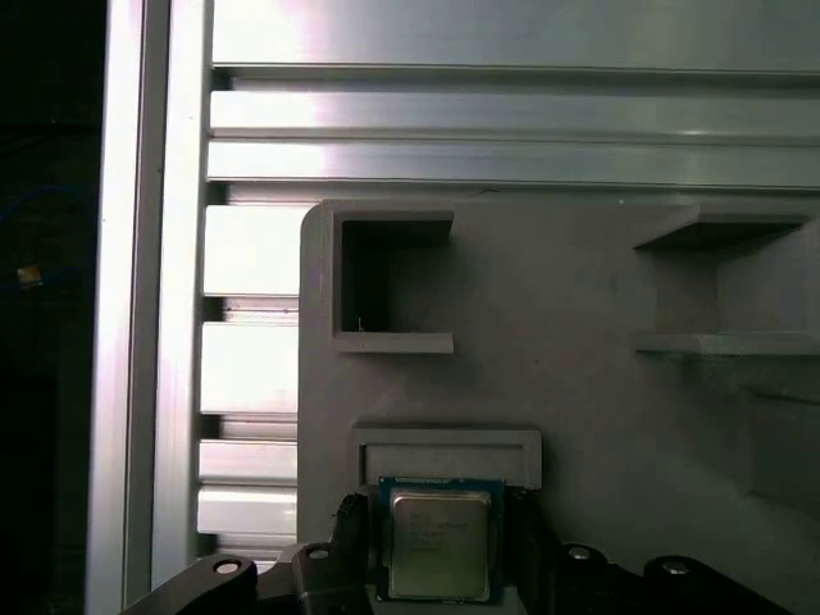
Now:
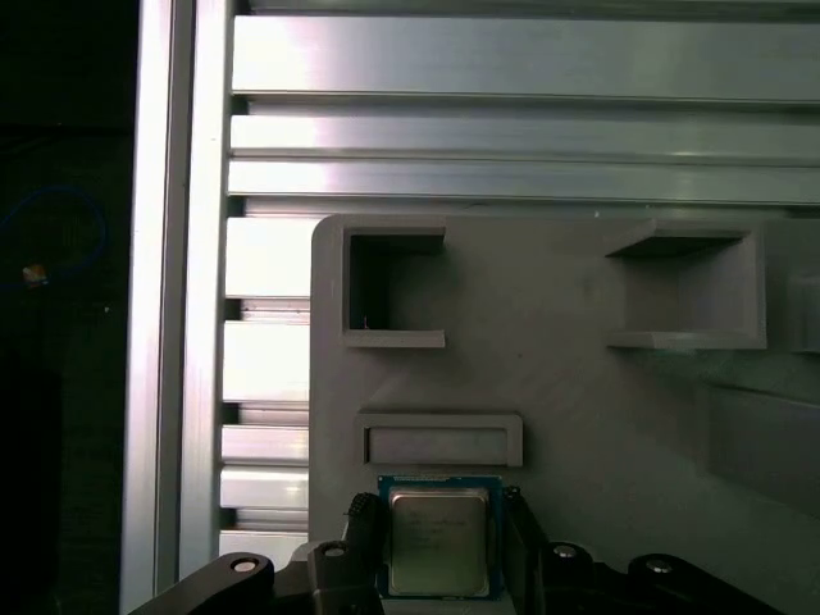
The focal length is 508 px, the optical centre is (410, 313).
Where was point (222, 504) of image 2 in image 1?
[199, 528]
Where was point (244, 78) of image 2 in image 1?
[225, 50]
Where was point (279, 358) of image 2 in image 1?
[265, 363]
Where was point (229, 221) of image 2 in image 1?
[209, 209]
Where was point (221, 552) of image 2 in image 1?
hidden
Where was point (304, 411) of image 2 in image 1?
[292, 424]
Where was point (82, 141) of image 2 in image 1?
[77, 139]
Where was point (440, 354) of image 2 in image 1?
[447, 360]
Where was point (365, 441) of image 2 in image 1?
[361, 459]
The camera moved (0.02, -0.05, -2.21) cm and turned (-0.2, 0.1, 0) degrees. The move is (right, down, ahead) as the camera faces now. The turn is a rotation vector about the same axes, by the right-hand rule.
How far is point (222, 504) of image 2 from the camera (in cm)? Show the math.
Match in image 1: (199, 528)
Lens distortion: small
With the camera's turn undone = (199, 528) rotated by (0.2, -0.1, 0) degrees = (198, 526)
Parallax in x = 198 - 222 = -24 px
Pixels from centre = 198 - 410 = -212 px
Depth = (focal length × move right - pixels from centre × move ahead) / parallax = (508 × 0.02 - (-212) × (-2.21)) / (-24) = (10.16 - 468.52) / (-24) = -458.36 / (-24) = 19.1 cm
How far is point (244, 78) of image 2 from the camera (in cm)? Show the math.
Match in image 1: (225, 50)
Lens distortion: small
With the camera's turn undone = (225, 50) rotated by (0.2, -0.1, 0) degrees = (224, 48)
Parallax in y = 48 - 78 = -30 px
Pixels from centre = 48 - 313 = -265 px
Depth = (focal length × move down - pixels from centre × move ahead) / parallax = (508 × (-0.05) - (-265) × (-2.21)) / (-30) = (-25.4 - 585.65) / (-30) = -611.05 / (-30) = 20.4 cm
